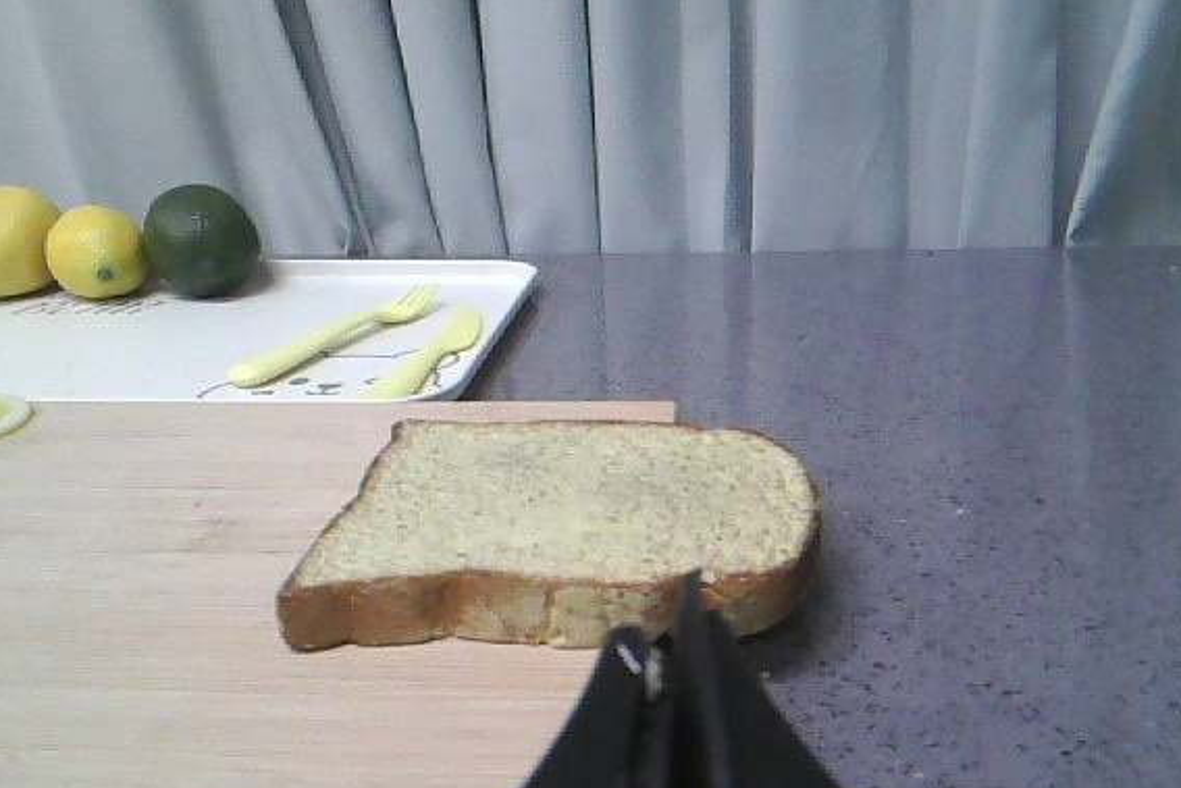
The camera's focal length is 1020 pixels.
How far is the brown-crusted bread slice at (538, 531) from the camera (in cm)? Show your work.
Physical size ≈ 14.0 cm
Edge pixels: (322, 535), (818, 528)
Size in the image = sqrt((818 - 322)^2 + (535 - 528)^2) = 496 px
Depth = focal length * physical size / size in the image = 1020 * 14.0 / 496 = 28.8 cm
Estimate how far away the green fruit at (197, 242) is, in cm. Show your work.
Physical size ≈ 6.4 cm
Edge pixels: (160, 275), (240, 205)
Size in the image = sqrt((240 - 160)^2 + (275 - 205)^2) = 106 px
Depth = focal length * physical size / size in the image = 1020 * 6.4 / 106 = 61.6 cm
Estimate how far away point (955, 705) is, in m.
0.265
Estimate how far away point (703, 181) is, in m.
0.754
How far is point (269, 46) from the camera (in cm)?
70.9
